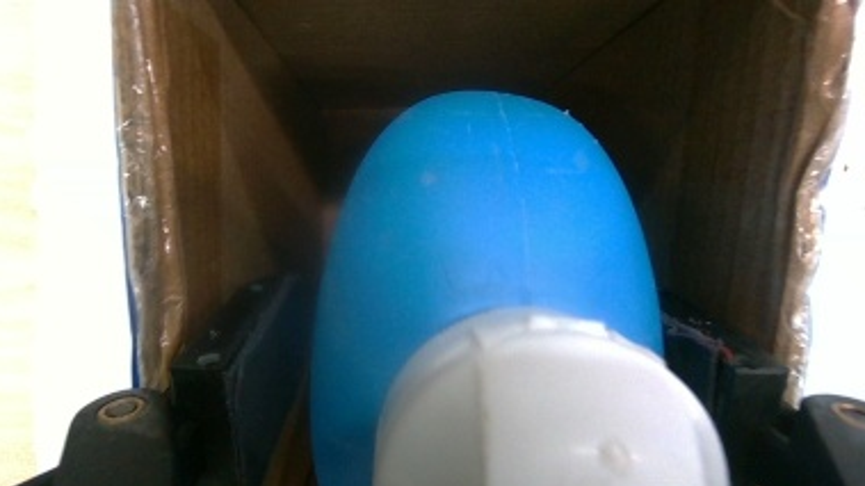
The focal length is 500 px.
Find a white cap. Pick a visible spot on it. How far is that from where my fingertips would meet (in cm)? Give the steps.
Where the fingertips would meet: pixel (442, 306), depth ≈ 11.4 cm
White cap: pixel (548, 448), depth ≈ 5.3 cm
Forward = object depth − fingertip depth = 5.3 − 11.4 = -6.1 cm
Right of the fingertips ≈ 0.6 cm
Down from the fingertips ≈ 1.1 cm
Straight-line distance = √(forward² + right² + down²) = √((-6.1)² + 0.6² + 1.1²) = 6.2 cm
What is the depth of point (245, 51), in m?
0.108
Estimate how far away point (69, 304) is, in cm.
24.8
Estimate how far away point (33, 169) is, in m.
0.245
